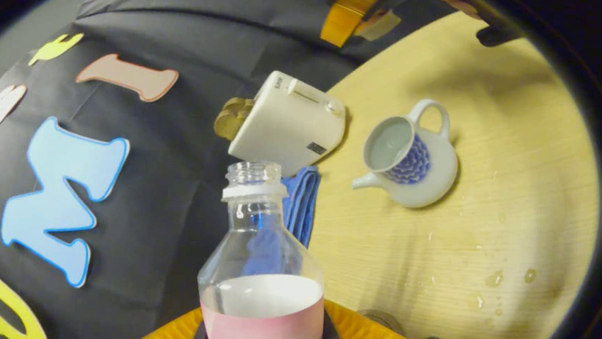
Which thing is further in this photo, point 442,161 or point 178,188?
point 178,188

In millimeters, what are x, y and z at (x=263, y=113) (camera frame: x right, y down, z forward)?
(-53, -97, 327)

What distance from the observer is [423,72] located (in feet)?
0.941

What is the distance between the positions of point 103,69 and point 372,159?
0.690 metres

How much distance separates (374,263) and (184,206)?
1.197 feet

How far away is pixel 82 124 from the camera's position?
1.083 feet

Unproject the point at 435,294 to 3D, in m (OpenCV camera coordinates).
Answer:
(0.121, 0.108, 0.138)

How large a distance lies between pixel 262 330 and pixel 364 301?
0.171 metres

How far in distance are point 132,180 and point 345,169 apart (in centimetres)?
40.5

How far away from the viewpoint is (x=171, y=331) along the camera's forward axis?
71 millimetres

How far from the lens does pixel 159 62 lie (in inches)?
16.60

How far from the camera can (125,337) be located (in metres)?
0.233

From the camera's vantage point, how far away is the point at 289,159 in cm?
42.6

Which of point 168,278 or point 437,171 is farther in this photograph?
point 168,278

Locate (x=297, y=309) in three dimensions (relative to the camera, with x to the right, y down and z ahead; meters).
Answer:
(0.001, 0.065, 0.077)

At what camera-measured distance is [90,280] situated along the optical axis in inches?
9.70

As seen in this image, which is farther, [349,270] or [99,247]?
[99,247]

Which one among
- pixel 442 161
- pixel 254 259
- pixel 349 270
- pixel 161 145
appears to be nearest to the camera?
pixel 254 259

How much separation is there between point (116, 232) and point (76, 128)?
30.9 cm

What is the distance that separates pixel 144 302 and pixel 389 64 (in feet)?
2.387

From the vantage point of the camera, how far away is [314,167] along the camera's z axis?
0.405 m

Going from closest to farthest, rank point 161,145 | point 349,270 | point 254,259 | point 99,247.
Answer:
point 254,259
point 349,270
point 99,247
point 161,145
